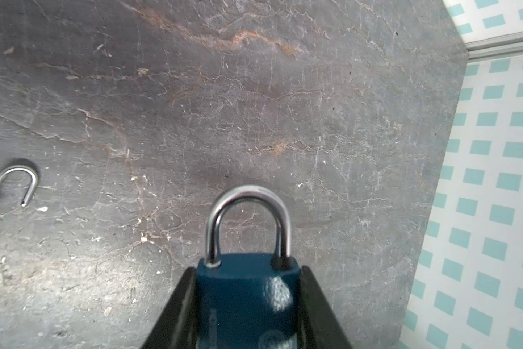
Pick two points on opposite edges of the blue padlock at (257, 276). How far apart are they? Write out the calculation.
Physical span: about 3.4 cm
Edges: (196, 276), (298, 277)
Span in the image = sqrt((298 - 196)^2 + (277 - 276)^2) = 102 px
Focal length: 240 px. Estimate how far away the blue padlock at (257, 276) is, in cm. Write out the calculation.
Depth = focal length * physical span / span in the image = 240 * 3.4 / 102 = 8.0 cm
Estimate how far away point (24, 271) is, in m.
0.161
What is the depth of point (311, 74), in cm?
28.6
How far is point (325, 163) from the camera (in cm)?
31.1
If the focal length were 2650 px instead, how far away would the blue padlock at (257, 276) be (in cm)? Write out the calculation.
Depth = focal length * physical span / span in the image = 2650 * 3.4 / 102 = 88.3 cm
